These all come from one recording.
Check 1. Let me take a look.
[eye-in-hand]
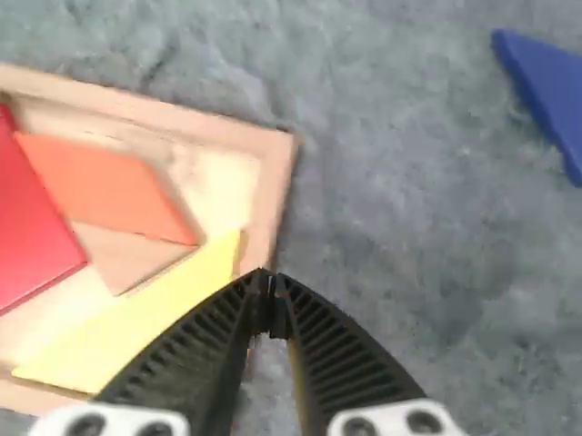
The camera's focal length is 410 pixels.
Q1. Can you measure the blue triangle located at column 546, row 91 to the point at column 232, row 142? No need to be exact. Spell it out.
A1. twelve centimetres

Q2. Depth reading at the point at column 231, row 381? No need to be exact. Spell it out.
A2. nine centimetres

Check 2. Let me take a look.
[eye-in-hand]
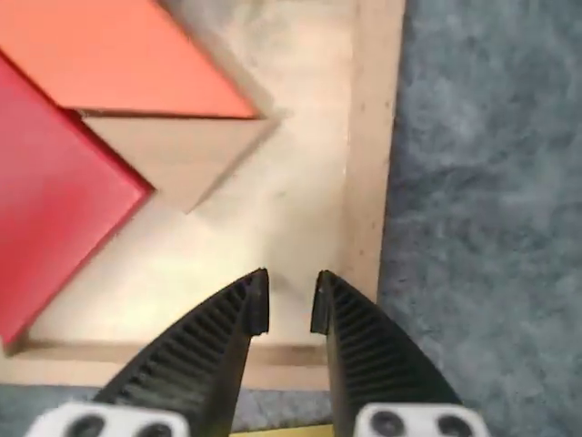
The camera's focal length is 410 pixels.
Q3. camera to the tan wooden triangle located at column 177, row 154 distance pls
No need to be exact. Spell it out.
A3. eleven centimetres

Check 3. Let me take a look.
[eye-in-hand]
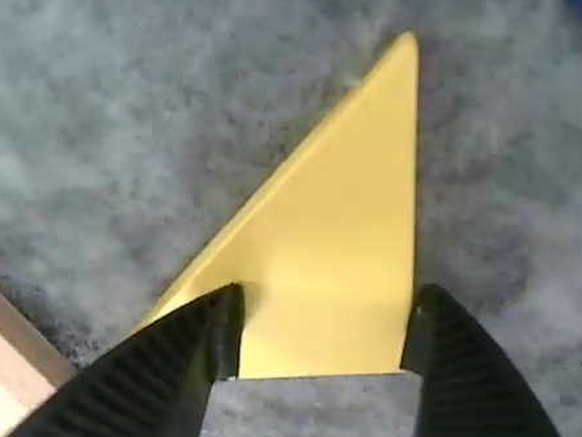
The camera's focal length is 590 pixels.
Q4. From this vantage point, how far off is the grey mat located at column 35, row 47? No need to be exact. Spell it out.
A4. ten centimetres

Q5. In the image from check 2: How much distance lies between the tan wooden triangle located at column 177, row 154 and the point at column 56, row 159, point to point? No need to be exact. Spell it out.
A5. three centimetres

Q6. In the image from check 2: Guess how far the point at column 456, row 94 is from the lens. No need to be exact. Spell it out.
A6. eleven centimetres

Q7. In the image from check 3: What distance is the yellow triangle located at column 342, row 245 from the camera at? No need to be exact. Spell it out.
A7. eleven centimetres

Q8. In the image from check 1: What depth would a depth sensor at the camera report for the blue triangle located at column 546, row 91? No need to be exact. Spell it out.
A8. sixteen centimetres

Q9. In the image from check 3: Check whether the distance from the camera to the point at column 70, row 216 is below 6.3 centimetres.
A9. no

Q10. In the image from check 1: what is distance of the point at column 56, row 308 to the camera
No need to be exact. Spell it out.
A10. sixteen centimetres

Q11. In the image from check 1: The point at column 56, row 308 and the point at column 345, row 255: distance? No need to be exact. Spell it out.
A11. eleven centimetres

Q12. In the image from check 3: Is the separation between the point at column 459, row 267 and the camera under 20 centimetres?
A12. yes

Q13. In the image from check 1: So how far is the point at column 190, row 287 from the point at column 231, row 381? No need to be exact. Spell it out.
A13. seven centimetres

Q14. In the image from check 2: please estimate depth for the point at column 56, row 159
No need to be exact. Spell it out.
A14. eleven centimetres

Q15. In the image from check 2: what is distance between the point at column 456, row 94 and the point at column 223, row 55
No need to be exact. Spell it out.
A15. six centimetres

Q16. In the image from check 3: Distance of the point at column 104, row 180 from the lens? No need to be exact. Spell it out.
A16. twelve centimetres

